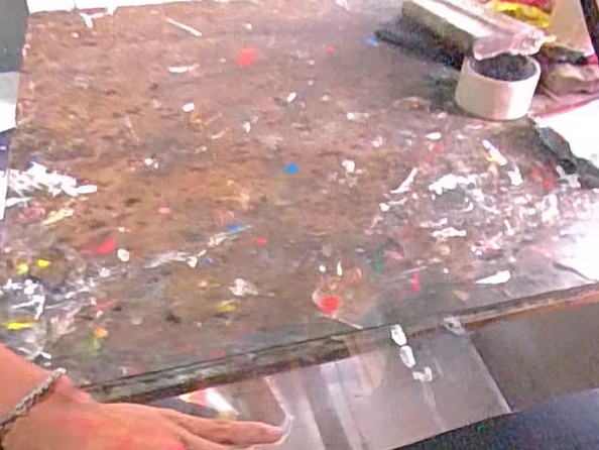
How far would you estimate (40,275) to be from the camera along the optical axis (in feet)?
1.607

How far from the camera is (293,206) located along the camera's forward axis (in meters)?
0.566

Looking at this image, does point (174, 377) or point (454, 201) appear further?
point (454, 201)

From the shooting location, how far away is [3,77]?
5.595ft

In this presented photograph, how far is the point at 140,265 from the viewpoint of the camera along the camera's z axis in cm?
50.3

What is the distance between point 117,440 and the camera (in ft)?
1.159

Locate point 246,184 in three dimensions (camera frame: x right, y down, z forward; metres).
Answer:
(-0.051, -0.039, 0.584)

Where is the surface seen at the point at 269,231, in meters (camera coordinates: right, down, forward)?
(-0.026, 0.006, 0.538)

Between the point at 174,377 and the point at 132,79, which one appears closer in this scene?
the point at 174,377

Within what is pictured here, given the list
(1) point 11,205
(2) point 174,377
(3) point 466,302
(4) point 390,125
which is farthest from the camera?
(4) point 390,125

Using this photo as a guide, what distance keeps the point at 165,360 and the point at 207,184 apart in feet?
0.633

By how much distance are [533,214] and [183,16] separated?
0.534 metres

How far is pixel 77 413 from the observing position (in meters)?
0.365

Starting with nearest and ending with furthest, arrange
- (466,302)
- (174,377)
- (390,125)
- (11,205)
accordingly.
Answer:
(174,377) → (466,302) → (11,205) → (390,125)

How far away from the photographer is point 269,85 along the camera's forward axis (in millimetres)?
703

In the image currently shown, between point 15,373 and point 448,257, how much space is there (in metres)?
0.350

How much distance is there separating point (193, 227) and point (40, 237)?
5.07 inches

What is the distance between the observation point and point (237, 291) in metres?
0.489

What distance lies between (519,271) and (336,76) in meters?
0.348

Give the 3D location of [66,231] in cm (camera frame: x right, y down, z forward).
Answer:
(-20.3, 0.6, 52.5)

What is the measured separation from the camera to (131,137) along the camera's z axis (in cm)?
63.0

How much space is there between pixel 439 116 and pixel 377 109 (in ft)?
0.233
